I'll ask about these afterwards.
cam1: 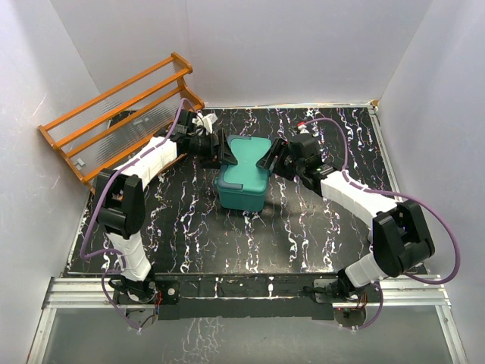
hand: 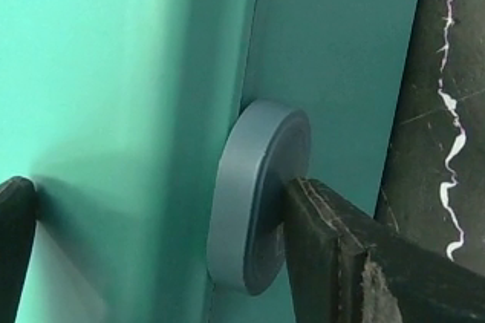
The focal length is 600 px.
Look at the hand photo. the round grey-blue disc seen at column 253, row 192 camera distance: 5.0 inches
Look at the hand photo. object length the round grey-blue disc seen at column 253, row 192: 1.7 inches
